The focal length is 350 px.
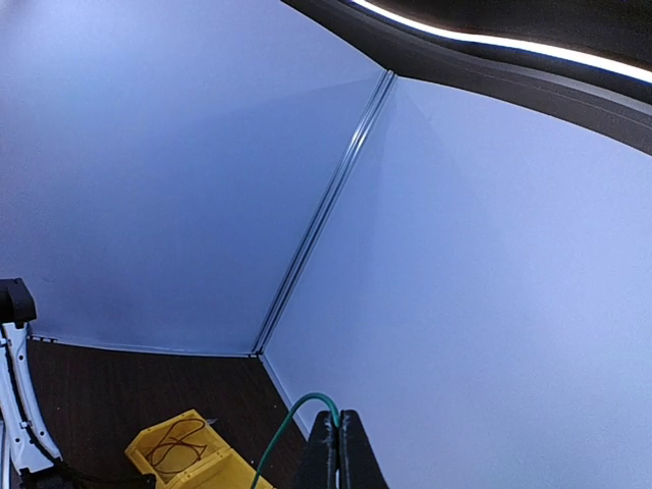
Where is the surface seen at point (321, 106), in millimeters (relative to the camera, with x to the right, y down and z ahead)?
(-25, -339, 819)

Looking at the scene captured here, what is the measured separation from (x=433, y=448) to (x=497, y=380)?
19.8 cm

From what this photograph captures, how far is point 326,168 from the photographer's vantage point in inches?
36.22

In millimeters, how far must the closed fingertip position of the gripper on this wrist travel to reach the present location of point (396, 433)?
681

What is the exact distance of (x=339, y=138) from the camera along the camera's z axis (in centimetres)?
89.4

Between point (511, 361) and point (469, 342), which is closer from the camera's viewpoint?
point (511, 361)

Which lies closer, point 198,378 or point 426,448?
point 426,448

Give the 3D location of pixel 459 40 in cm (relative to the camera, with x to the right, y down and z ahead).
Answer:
(108.6, -170.6, 244.1)

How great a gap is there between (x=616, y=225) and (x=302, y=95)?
714 mm

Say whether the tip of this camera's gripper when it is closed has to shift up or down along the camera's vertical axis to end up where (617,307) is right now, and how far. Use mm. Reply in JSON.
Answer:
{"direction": "down", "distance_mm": 46}

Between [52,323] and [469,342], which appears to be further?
[52,323]

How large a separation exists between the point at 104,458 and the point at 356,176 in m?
0.898

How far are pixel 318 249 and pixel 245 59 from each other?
54.0 centimetres

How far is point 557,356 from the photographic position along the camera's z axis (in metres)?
0.460

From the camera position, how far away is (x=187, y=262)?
2.726ft

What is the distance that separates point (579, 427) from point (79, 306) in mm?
1088

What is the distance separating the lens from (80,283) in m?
0.689

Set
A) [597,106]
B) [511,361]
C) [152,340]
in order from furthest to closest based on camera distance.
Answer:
[597,106]
[152,340]
[511,361]

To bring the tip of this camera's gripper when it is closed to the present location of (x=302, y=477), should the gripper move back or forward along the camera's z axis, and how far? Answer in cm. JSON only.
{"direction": "back", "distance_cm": 3.2}

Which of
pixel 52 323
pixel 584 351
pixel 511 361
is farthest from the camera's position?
pixel 52 323

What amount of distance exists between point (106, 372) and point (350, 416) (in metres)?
0.854

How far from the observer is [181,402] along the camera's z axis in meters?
0.731

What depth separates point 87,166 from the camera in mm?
591

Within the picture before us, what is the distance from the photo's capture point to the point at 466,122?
26.80 inches

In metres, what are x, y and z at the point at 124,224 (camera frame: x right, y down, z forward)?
(-0.473, -0.041, 0.696)

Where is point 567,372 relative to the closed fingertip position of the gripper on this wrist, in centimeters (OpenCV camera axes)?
(37.9, 15.5, 34.8)

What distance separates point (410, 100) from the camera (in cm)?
81.7
